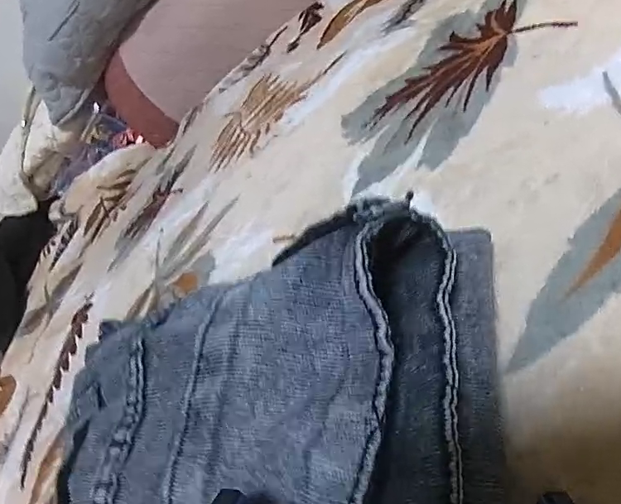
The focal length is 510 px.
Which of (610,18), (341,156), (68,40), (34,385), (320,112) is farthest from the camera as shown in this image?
(68,40)

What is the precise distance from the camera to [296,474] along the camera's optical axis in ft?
0.385

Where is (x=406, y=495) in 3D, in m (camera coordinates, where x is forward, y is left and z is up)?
(0.102, -0.020, -0.053)

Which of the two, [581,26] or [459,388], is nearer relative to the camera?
[459,388]

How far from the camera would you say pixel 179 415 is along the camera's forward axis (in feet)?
0.504

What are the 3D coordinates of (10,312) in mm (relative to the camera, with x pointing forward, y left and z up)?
(874, 594, -84)

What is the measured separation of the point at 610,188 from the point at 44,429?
510 millimetres

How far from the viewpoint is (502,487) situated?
0.103 m

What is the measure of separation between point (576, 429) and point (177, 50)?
0.717 m

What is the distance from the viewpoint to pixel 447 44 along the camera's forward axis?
11.33 inches

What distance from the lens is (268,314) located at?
15.0 centimetres

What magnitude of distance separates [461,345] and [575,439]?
0.039 metres

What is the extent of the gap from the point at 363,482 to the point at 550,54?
0.690 ft

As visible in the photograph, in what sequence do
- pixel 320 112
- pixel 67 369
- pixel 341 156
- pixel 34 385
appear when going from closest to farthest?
pixel 341 156 < pixel 320 112 < pixel 67 369 < pixel 34 385

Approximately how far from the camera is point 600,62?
18.5cm

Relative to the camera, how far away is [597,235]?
13.8 cm

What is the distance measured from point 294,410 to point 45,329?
61.1 cm

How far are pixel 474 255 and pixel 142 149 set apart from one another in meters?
0.747

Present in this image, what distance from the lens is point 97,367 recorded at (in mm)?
217

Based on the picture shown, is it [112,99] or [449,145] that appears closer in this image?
[449,145]

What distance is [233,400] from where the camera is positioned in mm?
142

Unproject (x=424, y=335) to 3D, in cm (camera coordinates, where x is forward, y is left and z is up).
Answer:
(12.7, -2.9, -2.1)

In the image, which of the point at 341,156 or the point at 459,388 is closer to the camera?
the point at 459,388
